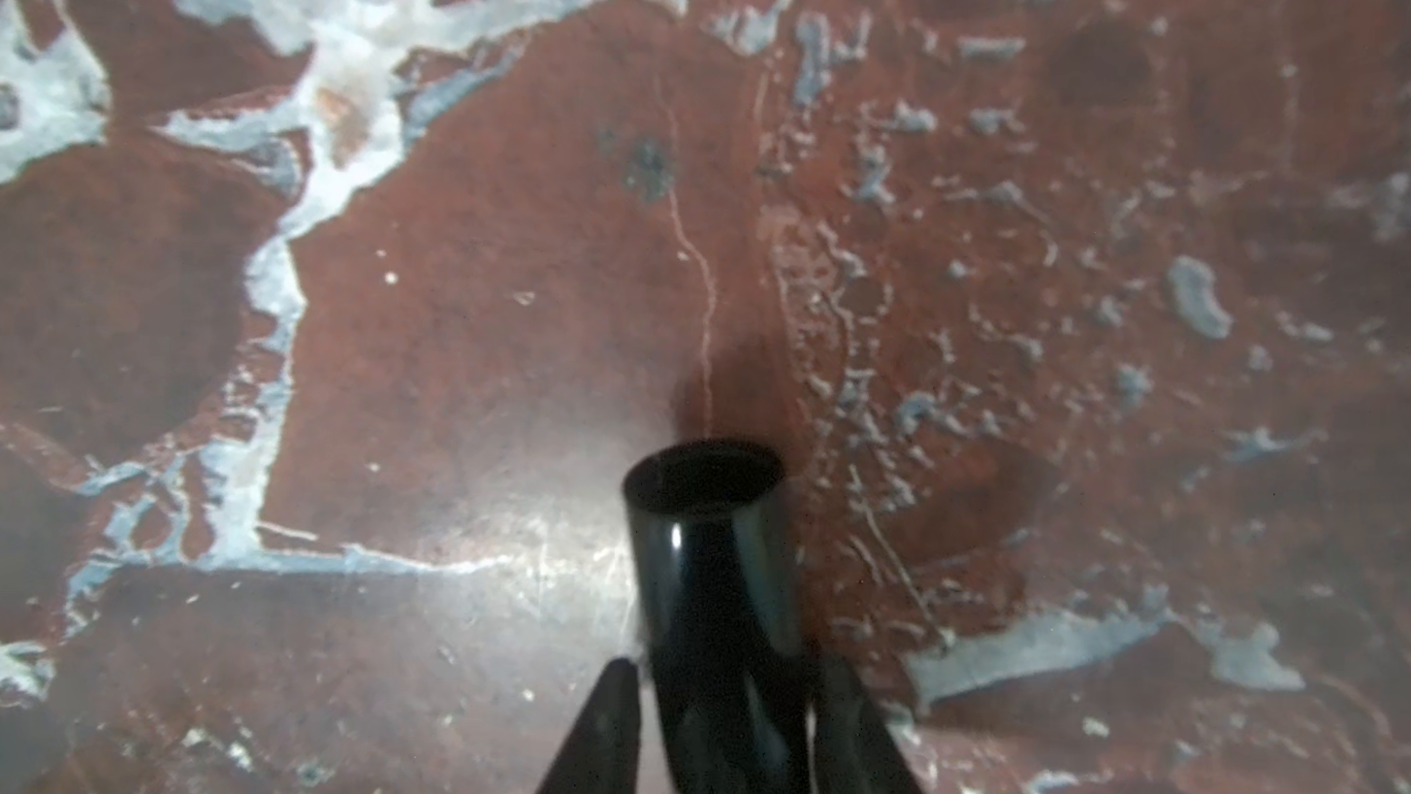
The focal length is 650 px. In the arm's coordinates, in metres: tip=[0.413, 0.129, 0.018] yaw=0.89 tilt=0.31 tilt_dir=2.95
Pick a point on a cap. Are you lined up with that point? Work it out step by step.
Cap: at (720, 632)
Going straight down, the gripper lands at: (726, 693)
Error right in the picture ~ 0.000 m
Error up in the picture ~ 0.017 m
Picture right, in the arm's axes = (cos(yaw), sin(yaw)) = (cos(0.89), sin(0.89)) = (0.629, 0.777)
Picture up, in the arm's axes = (-sin(yaw), cos(yaw)) = (-0.777, 0.629)
Move = error right * picture right + error up * picture up = 0.000 * (0.629, 0.777) + 0.017 * (-0.777, 0.629) = (-0.013, 0.011) m
New position = tip + move = (0.413, 0.129) + (-0.013, 0.011) = (0.400, 0.140) m
Length of the move = sqrt((-0.013)**2 + 0.011**2) = 0.017 m
Lined up (within 0.02 m)? 0.017 < 0.02, so yes
